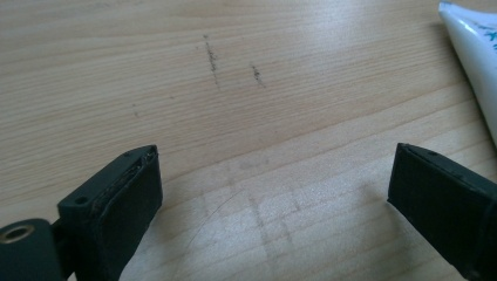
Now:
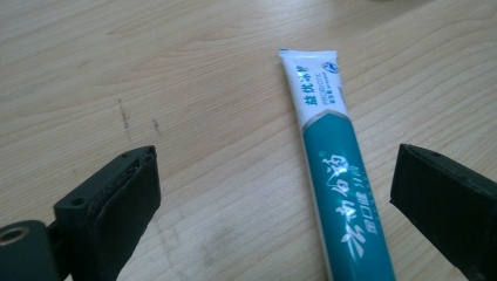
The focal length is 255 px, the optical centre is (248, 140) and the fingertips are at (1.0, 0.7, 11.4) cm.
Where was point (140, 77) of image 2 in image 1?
[234, 14]
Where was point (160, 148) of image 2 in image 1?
[259, 103]
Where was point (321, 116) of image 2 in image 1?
out of view
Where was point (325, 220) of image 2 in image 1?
out of view
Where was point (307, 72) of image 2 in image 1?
[493, 30]
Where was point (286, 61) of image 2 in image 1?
[451, 17]
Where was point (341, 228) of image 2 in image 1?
out of view
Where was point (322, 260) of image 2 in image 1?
out of view
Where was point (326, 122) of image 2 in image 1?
out of view
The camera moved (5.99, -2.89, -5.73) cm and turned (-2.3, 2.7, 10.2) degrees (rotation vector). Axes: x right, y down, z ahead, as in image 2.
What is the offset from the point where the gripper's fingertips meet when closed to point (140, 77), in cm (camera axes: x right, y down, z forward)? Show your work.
Same point in image 1: (234, 14)
Lens distortion: small
Corrected for the turn = (234, 14) rotated by (2.3, -2.7, -10.2) degrees = (198, 6)
Disparity in y = 6 - 77 = -71 px
Pixels from centre = 6 - 140 = -134 px
Depth = (focal length × move down - pixels from centre × move ahead) / disparity = (255 × (-2.89) - (-134) × (-5.73)) / (-71) = (-736.95 - 767.82) / (-71) = -1504.77 / (-71) = 21.2 cm
Right of the camera = (x - centre x) × depth / focal length = (140 - 248) × 21.2 / 255 = -9.0 cm
Down from the camera = (y - centre y) × depth / focal length = (77 - 140) × 21.2 / 255 = -5.2 cm
From the fingertips = (right, down, depth) - fingertips = (-9.0, -5.2, 21.2) - (1.0, 0.7, 11.4) = (-10.0, -5.9, 9.8) cm
Between the fingers? no
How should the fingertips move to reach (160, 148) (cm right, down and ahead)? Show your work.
Same point in image 1: (259, 103)
Lens distortion: small
Corrected for the turn = (259, 103) rotated by (2.3, -2.7, -10.2) degrees = (239, 92)
Disparity in x = 239 - 160 = 79 px
Pixels from centre = 239 - 248 = -9 px
Depth = (focal length × move right - pixels from centre × move ahead) / disparity = (255 × 5.99 - (-9) × (-5.73)) / 79 = (1527.45 - 51.57) / 79 = 1475.88 / 79 = 18.7 cm
Right of the camera = (x - centre x) × depth / focal length = (160 - 248) × 18.7 / 255 = -6.5 cm
Down from the camera = (y - centre y) × depth / focal length = (148 - 140) × 18.7 / 255 = 0.6 cm
From the fingertips = (right, down, depth) - fingertips = (-6.5, 0.6, 18.7) - (1.0, 0.7, 11.4) = (-7.5, -0.1, 7.3) cm
Between the fingers? no
